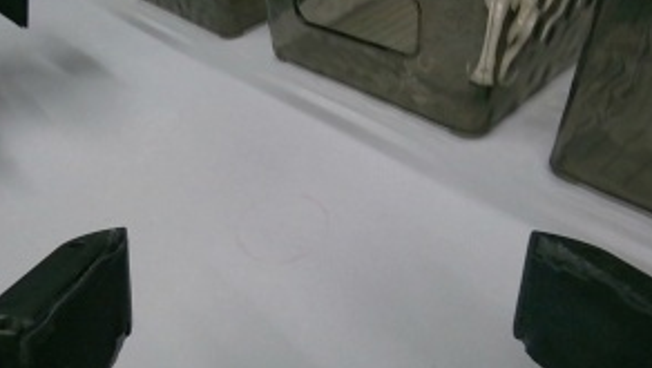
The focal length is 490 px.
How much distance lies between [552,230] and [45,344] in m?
0.177

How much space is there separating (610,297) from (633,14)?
12.1 centimetres

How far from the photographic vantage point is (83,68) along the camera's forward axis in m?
0.334

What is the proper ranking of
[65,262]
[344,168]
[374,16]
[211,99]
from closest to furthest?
[65,262] → [344,168] → [211,99] → [374,16]

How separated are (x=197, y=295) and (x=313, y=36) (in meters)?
0.161

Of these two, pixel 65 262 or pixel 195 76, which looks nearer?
pixel 65 262

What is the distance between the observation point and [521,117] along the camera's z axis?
0.241 m

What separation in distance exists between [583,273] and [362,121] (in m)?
0.175

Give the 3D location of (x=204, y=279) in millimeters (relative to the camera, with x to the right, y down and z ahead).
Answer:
(-47, 37, 182)

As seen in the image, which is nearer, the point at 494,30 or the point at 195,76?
the point at 494,30

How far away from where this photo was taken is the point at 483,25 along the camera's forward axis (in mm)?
199

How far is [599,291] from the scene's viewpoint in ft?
0.259

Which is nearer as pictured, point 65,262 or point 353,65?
point 65,262

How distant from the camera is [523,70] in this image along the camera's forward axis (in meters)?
0.230

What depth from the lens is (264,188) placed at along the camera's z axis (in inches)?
8.64

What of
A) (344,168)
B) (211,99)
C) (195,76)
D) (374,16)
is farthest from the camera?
(374,16)

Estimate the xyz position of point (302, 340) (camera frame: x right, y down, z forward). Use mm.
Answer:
(-8, 52, 160)

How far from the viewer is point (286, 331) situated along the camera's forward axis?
16.3 centimetres

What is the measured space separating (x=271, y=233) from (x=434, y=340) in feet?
0.252

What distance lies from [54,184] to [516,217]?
217mm

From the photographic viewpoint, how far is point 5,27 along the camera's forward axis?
41.4 centimetres

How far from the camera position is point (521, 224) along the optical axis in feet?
0.627

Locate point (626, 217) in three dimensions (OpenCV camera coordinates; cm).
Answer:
(10.9, 1.3, 19.0)
